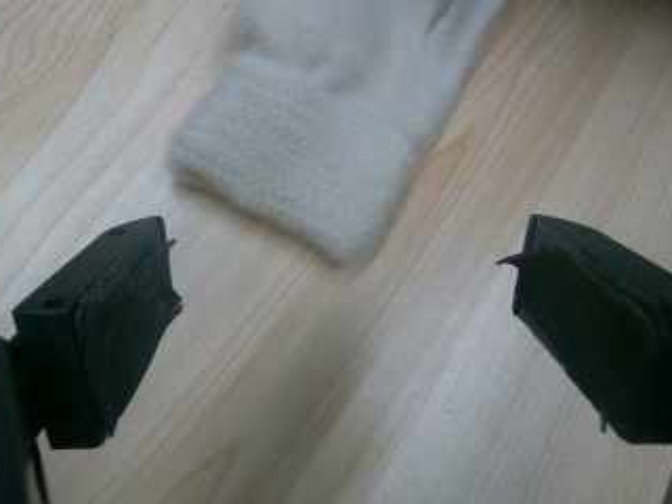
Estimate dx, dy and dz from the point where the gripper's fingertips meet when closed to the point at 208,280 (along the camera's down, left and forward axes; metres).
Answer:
(0.014, 0.042, 0.043)

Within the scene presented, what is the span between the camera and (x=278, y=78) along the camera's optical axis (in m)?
0.160

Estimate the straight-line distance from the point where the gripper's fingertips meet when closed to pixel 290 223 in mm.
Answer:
48

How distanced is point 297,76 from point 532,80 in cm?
11.2

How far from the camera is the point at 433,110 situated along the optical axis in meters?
0.189

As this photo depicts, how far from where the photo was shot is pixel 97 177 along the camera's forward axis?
155 mm

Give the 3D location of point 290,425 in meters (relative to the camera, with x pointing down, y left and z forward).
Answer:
(0.054, 0.014, 0.141)

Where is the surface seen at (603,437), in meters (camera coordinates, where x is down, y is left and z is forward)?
(0.063, -0.091, 0.158)

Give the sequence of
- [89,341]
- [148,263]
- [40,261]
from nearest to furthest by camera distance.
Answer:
[89,341] < [148,263] < [40,261]

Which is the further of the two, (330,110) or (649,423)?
(330,110)

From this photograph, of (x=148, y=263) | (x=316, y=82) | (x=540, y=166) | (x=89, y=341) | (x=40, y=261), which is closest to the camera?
(x=89, y=341)

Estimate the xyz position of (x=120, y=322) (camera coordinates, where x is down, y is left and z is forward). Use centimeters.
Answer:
(1.2, 3.8, 7.8)

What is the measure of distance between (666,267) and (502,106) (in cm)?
9.2

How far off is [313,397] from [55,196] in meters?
0.110

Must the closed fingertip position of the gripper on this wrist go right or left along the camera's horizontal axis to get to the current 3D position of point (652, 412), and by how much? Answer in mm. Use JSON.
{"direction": "right", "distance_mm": 50}

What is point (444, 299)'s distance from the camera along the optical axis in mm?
164

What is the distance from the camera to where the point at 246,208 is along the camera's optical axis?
0.514 ft

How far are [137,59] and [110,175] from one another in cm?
5.1

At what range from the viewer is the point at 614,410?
0.078m

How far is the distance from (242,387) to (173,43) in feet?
0.448

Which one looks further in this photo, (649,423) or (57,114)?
(57,114)

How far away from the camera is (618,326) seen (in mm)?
75

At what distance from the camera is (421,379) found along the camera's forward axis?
15.3 centimetres

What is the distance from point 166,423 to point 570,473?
0.428ft

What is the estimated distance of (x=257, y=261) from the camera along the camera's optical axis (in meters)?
0.156

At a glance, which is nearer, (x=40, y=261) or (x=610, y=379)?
(x=610, y=379)

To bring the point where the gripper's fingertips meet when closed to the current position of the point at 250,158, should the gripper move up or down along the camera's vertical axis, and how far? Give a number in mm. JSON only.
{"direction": "up", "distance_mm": 27}
